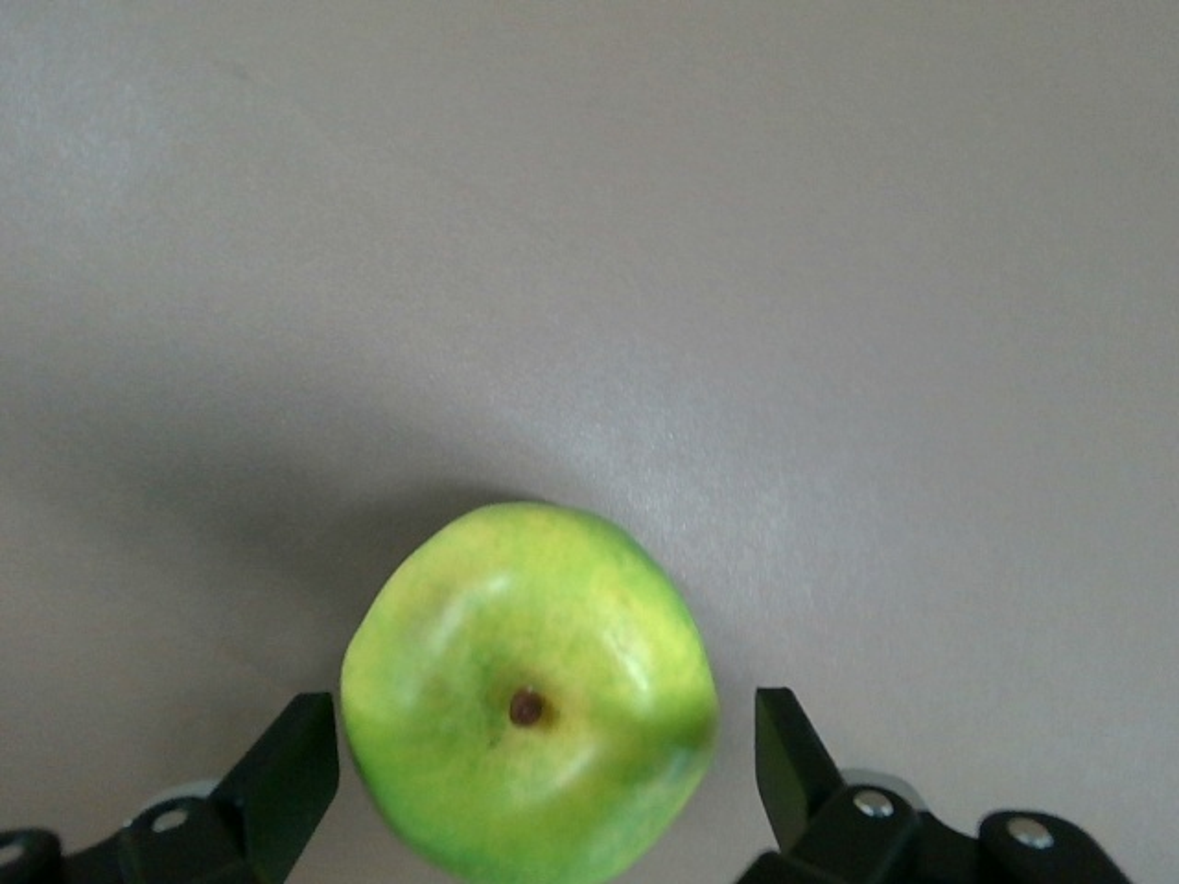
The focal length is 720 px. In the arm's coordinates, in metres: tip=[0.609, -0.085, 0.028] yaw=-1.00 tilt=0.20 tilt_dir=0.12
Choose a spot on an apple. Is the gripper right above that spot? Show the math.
Apple: at (529, 691)
Going straight down, the gripper lands at: (546, 704)
Offset right in the picture ~ -0.004 m
Offset up in the picture ~ 0.014 m
Picture right, in the arm's axes = (cos(yaw), sin(yaw)) = (cos(-1.00), sin(-1.00)) = (0.540, -0.841)
Picture up, in the arm's axes = (-sin(yaw), cos(yaw)) = (0.841, 0.540)
Move = offset right * picture right + offset up * picture up = -0.004 * (0.540, -0.841) + 0.014 * (0.841, 0.540) = (0.010, 0.011) m
Goal = tip + move = (0.609, -0.085) + (0.010, 0.011) = (0.619, -0.074) m
Distance to move = sqrt(0.010**2 + 0.011**2) = 0.015 m
Lined up (within 0.02 m)? 0.015 < 0.02, so yes
